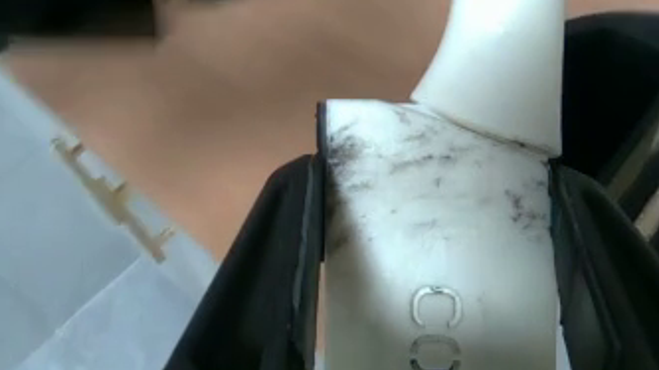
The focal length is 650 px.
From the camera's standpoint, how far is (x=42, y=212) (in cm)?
119.3

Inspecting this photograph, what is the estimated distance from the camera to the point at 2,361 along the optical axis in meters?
1.311

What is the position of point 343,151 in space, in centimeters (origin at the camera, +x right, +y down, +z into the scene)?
(0.3, -0.8, 15.0)

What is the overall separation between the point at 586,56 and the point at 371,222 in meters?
0.166

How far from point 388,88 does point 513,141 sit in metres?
0.412

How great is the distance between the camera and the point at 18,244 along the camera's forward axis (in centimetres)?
119.3

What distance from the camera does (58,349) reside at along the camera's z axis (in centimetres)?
143.4

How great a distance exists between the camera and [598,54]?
0.853 ft

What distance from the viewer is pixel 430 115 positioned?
14.8 cm

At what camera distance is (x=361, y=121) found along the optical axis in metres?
0.151

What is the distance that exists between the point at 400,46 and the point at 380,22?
0.042 metres

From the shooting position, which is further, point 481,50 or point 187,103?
point 187,103

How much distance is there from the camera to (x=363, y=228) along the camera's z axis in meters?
0.142

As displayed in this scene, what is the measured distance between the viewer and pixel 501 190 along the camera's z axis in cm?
14.0

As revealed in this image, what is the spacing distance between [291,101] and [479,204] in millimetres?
440

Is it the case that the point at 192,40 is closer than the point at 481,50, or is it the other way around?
the point at 481,50

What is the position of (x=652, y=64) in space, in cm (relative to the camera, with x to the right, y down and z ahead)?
(13.3, -5.0, 25.4)

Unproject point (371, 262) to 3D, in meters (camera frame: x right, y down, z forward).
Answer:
(0.009, 0.017, 0.137)

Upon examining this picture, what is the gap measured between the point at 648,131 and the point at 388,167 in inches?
5.62

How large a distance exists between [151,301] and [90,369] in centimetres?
18.3
